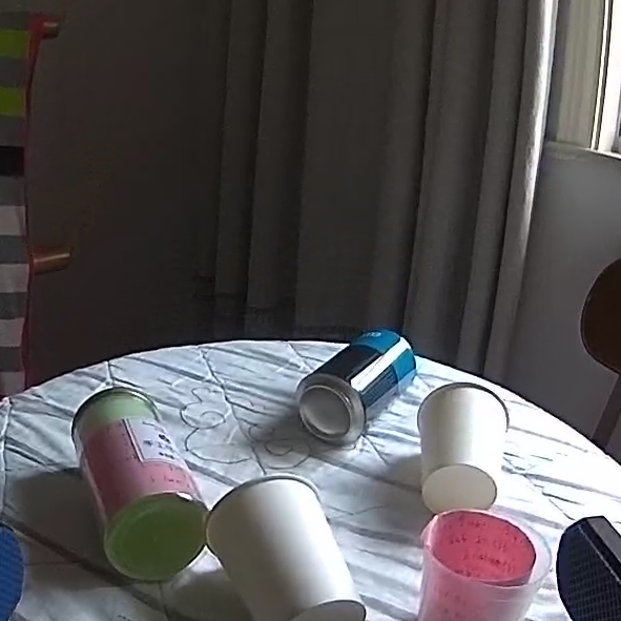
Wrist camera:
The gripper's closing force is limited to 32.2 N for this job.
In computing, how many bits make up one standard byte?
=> Eight bits
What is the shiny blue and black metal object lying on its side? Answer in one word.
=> Can
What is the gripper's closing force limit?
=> 32.2 N
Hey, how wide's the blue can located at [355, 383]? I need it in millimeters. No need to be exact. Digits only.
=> 58
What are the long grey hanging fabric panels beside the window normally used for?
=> Blocking light and giving privacy
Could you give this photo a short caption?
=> Assorted cups and containers sit on a round table with a pale quilted cover.
